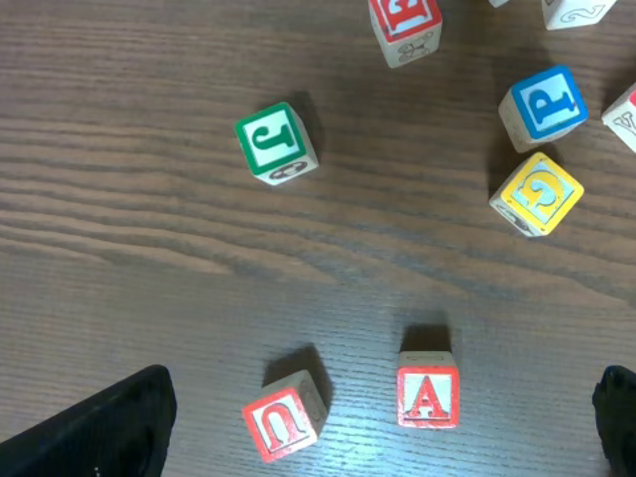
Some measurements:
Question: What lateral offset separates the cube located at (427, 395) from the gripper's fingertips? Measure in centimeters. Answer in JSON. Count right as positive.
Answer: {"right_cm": 2.3}

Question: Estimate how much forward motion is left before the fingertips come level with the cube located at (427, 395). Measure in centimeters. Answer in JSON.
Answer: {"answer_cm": 8.2}

